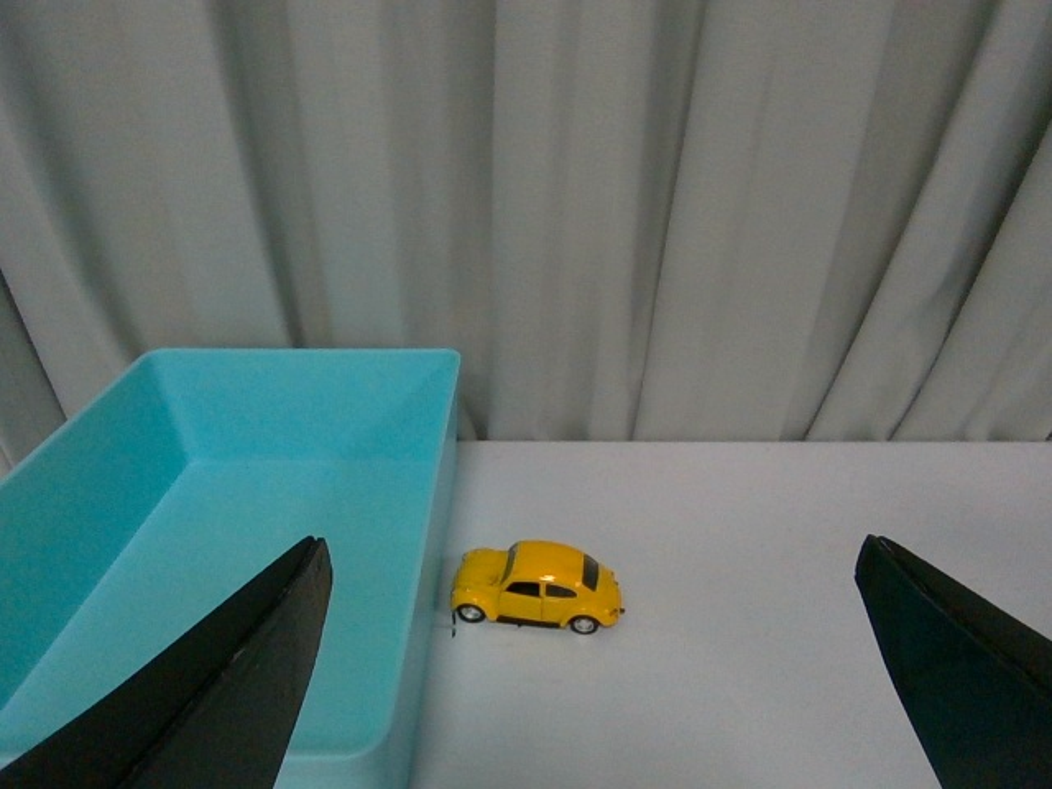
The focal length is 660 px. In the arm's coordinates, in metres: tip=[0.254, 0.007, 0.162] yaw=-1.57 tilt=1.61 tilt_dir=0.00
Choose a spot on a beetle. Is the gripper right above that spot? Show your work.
Beetle: at (539, 587)
Where the gripper would land: below the image
Gap right in the image: about 0.005 m
Gap up in the image: about 0.213 m
Image right, in the arm's axes = (cos(yaw), sin(yaw)) = (cos(-1.57), sin(-1.57)) = (0.001, -1.000)
Image up, in the arm's axes = (-sin(yaw), cos(yaw)) = (1.000, 0.001)
Move = gap right * image right + gap up * image up = 0.005 * (0.001, -1.000) + 0.213 * (1.000, 0.001) = (0.213, -0.005) m
Goal = tip + move = (0.254, 0.007) + (0.213, -0.005) = (0.467, 0.002) m
Distance to move = sqrt(0.213^2 + (-0.005)^2) = 0.213 m
Lined up (within 0.02 m)? 0.213 >= 0.02, so no
